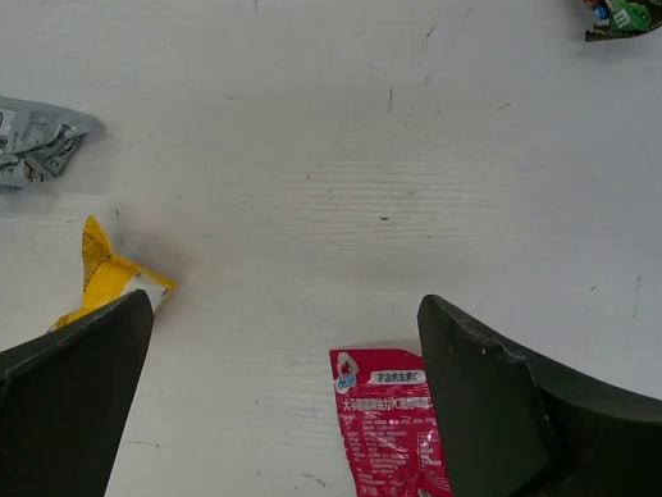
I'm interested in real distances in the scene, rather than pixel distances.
As the crow flies, the spot at pixel [576, 87] to the spot at pixel [494, 414] is 0.244 m.
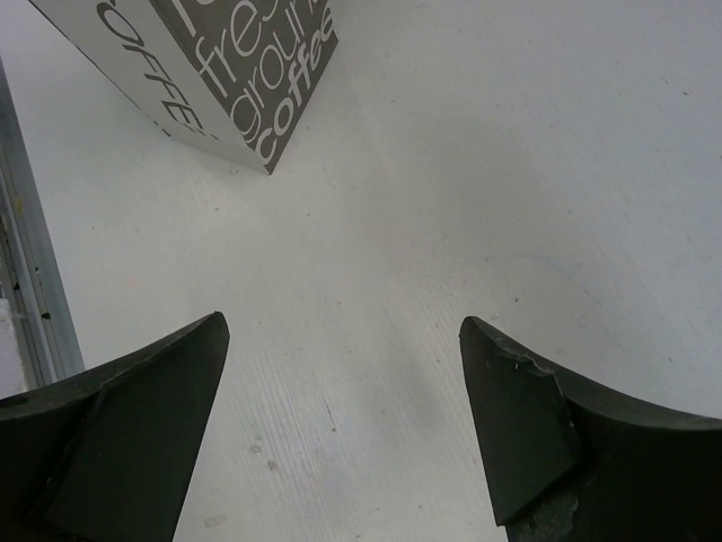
As the crow flies, the spot at pixel [457, 280] to the spot at pixel [240, 501] is 0.208 m.
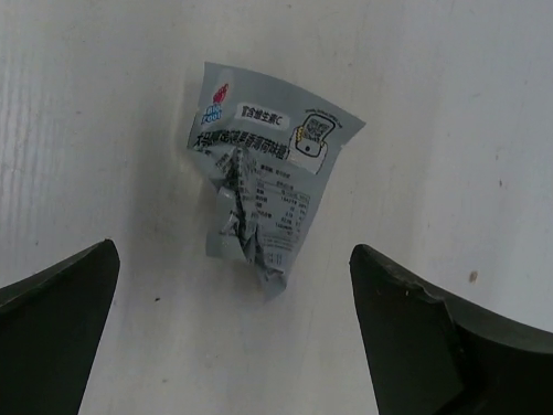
As the crow flies, the spot at pixel [78, 183] to the spot at pixel [167, 385] is 0.108 m.
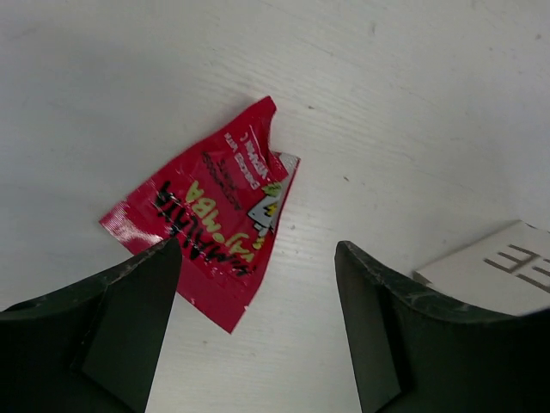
As the crow flies, the spot at pixel [377, 98] to the spot at pixel [351, 317] is 0.126 m.
